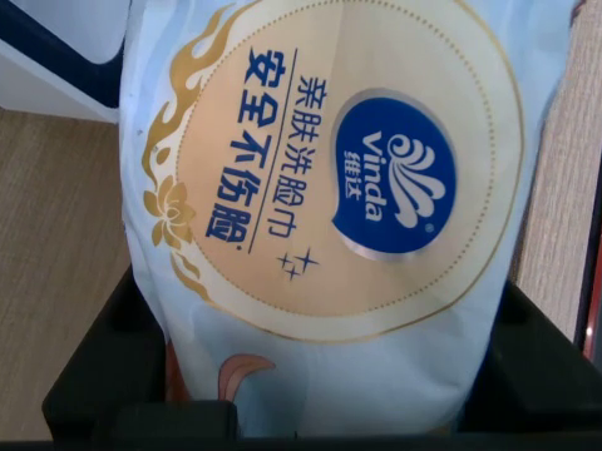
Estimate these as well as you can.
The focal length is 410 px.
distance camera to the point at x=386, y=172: 0.066 metres
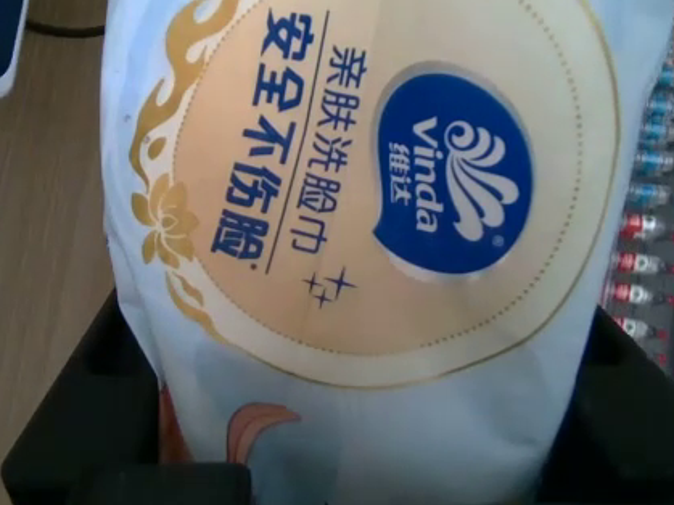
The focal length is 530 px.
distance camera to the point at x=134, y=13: 0.068 metres
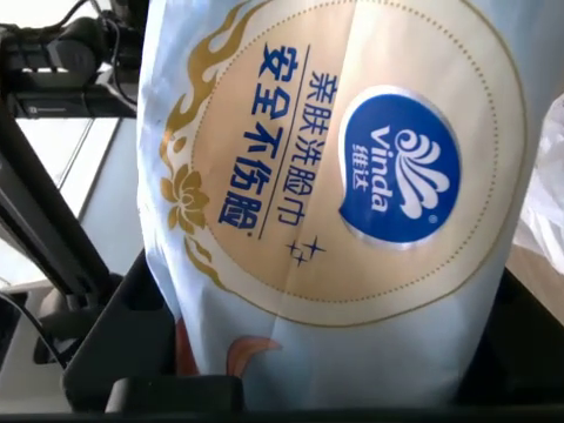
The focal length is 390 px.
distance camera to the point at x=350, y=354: 0.071 metres
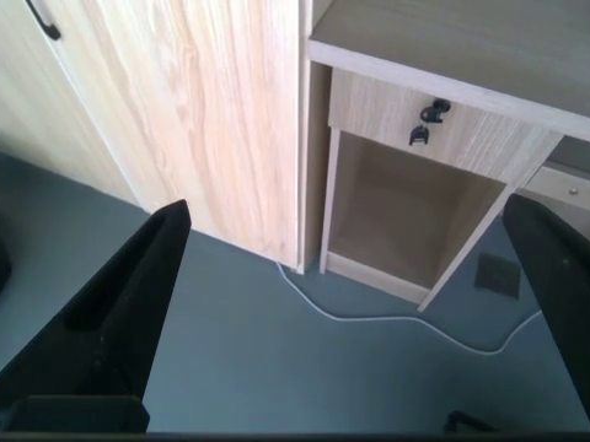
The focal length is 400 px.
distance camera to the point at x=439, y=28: 0.500 metres
